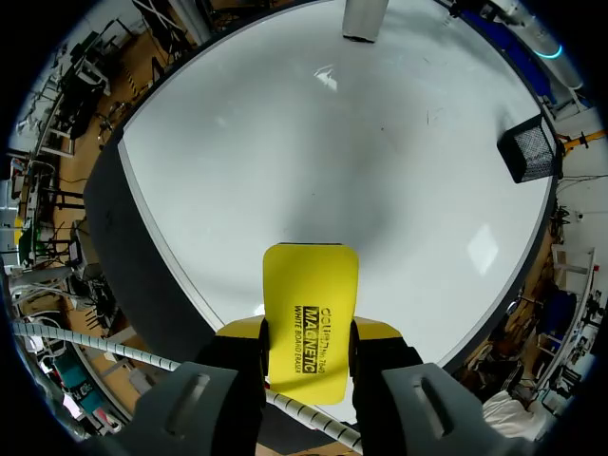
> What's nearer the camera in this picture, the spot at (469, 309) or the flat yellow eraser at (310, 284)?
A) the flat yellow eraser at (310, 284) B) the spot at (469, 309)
A
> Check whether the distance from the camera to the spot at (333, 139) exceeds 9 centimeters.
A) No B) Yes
B
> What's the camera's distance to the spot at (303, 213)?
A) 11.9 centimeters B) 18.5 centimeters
B
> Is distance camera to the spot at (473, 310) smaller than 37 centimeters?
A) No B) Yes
B
